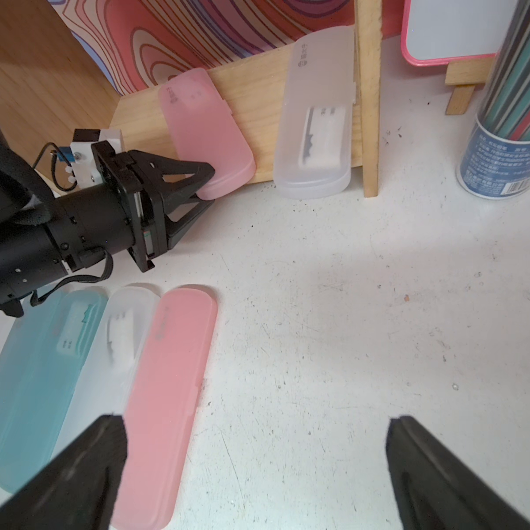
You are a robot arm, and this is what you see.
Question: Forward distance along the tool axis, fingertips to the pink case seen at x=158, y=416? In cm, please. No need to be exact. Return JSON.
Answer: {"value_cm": 14}

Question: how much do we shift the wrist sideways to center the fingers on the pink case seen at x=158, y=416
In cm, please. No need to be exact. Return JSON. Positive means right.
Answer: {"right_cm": -11}

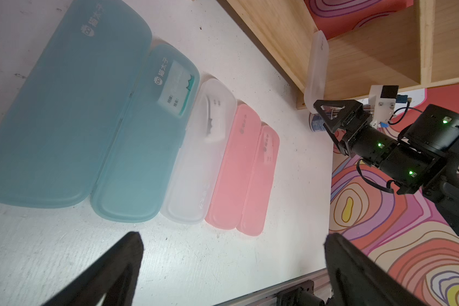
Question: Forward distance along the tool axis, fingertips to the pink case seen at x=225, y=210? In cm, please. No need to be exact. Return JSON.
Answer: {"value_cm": 17}

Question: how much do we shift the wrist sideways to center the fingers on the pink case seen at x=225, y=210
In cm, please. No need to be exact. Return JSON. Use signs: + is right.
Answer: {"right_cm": -2}

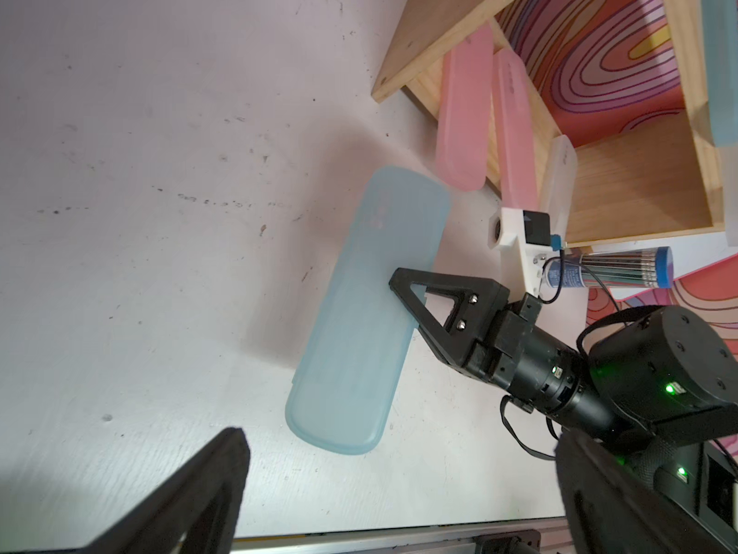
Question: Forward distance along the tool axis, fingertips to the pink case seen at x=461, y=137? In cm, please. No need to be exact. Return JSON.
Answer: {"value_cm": 32}

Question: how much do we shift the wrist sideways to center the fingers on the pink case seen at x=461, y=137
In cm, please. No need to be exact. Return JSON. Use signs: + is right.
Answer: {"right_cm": 6}

